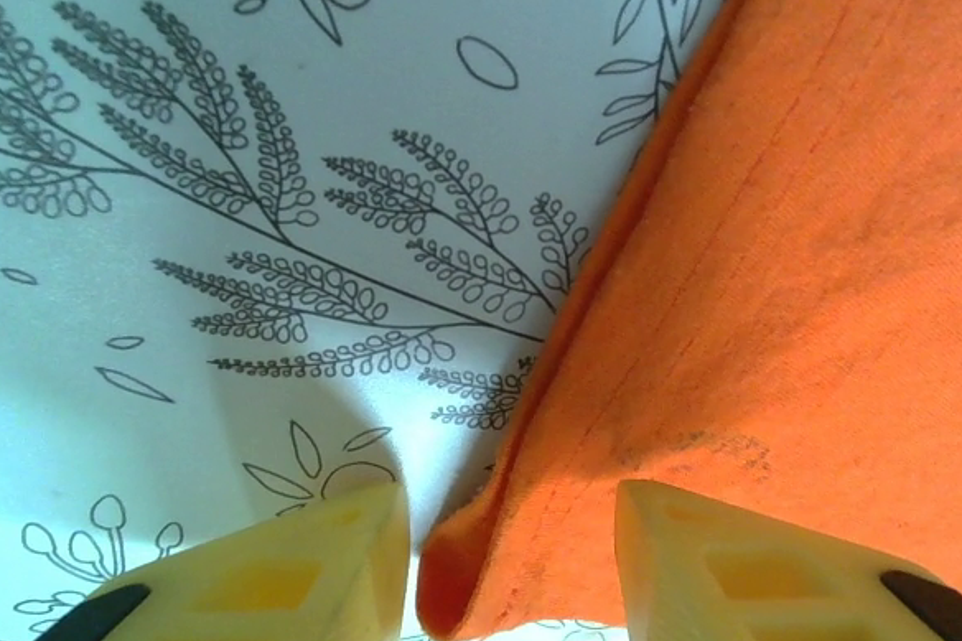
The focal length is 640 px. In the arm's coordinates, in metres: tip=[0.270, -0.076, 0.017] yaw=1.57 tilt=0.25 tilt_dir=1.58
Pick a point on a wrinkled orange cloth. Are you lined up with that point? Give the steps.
Wrinkled orange cloth: pixel (786, 340)
Spot straight below the gripper: (513, 509)
Offset right in the image ~ 0.042 m
Offset up in the image ~ 0.021 m
Image right, in the arm's axes = (cos(yaw), sin(yaw)) = (cos(1.57), sin(1.57)) = (0.001, 1.000)
Image up, in the arm's axes = (-sin(yaw), cos(yaw)) = (-1.000, 0.001)
Move = offset right * image right + offset up * image up = 0.042 * (0.001, 1.000) + 0.021 * (-1.000, 0.001) = (-0.021, 0.042) m
Target = tip + move = (0.270, -0.076) + (-0.021, 0.042) = (0.249, -0.034) m
Distance to move = sqrt((-0.021)**2 + 0.042**2) = 0.047 m
Lined up (within 0.02 m)? 0.047 >= 0.02, so no
